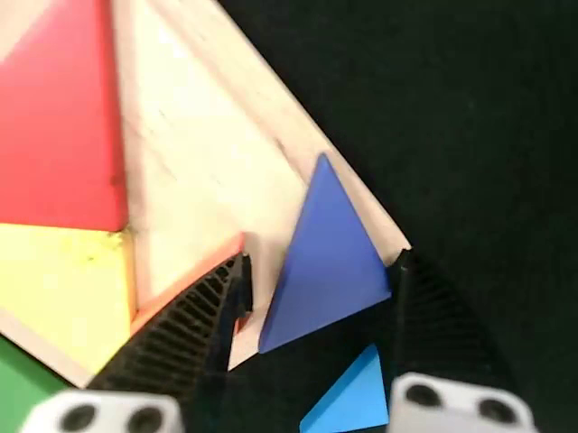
> What is the true 3D distance from the dark blue triangle located at (325, 257) to the light blue triangle located at (357, 400)?
0.064 m
> If I'm looking through this camera, how far away is the light blue triangle located at (357, 400)?
0.154 m
> Determine whether pixel (27, 336) is positioned at a distance of less than 0.1 m from the camera. Write 1 for yes and 0 for no.
0
> Tell me the distance between the camera and the dark blue triangle located at (325, 257).
0.129 m
> Tell me how far it is between pixel (535, 201) and pixel (383, 169).
0.053 m
